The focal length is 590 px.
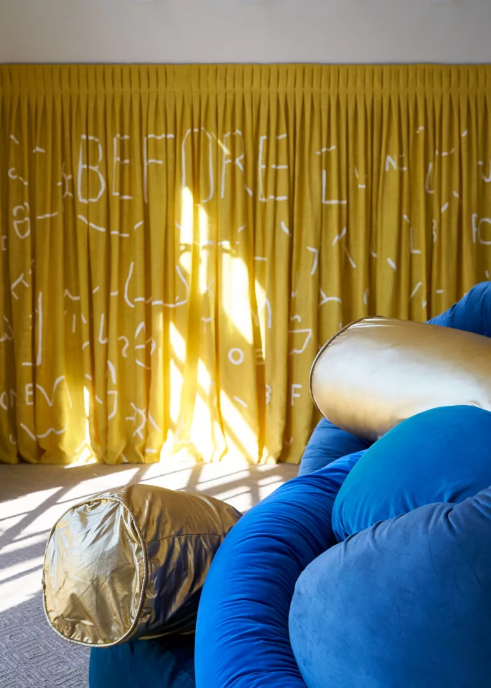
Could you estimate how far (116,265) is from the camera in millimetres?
3371

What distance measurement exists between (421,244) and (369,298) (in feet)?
1.37

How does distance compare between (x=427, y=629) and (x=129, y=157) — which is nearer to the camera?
(x=427, y=629)

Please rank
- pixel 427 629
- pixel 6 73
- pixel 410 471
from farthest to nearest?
pixel 6 73
pixel 410 471
pixel 427 629

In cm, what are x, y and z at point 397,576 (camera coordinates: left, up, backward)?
(-13, -20, -52)

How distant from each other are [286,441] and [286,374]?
1.39 ft

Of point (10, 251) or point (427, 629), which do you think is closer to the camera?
point (427, 629)

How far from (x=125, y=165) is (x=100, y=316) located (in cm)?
88

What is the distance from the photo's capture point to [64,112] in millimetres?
3336

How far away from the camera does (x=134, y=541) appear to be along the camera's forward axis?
2.60ft

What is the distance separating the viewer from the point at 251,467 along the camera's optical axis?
11.0 feet

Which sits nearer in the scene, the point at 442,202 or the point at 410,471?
the point at 410,471

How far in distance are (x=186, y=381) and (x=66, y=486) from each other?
87 centimetres

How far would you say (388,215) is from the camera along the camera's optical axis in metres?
3.35

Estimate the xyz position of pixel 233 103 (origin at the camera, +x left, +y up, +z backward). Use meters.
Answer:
(0.07, 1.35, -3.32)

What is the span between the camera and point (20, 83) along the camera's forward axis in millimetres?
3309

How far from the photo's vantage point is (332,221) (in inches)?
132

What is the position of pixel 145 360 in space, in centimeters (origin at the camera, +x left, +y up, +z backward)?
(58, -9, -344)

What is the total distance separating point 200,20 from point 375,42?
98 centimetres

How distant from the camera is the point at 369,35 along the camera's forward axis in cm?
328

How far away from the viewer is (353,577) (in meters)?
0.56

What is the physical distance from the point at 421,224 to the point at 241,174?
106 centimetres

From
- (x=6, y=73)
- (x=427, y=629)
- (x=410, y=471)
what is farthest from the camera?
(x=6, y=73)
